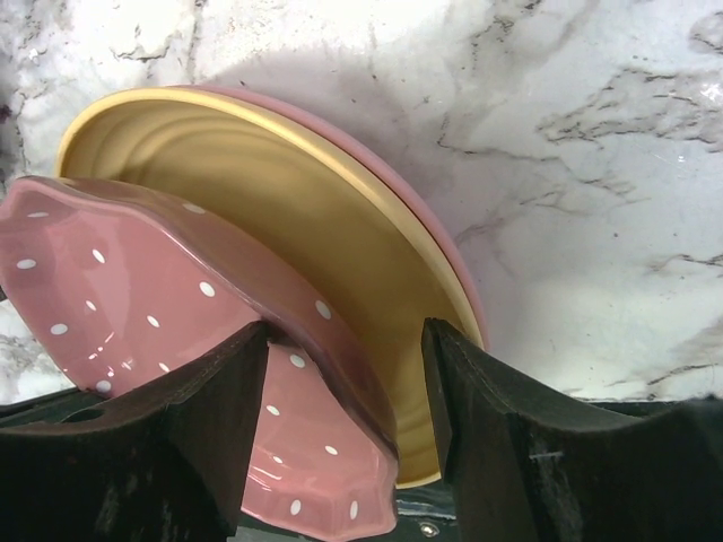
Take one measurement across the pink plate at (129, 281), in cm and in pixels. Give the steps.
Real size ~ 16.5 cm
Edges: (9, 194), (393, 483)
Apparent size = sqrt((393 - 9)**2 + (483 - 194)**2) = 481 px
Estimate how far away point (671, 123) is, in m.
0.121
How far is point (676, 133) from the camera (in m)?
0.122
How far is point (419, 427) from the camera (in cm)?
18.8
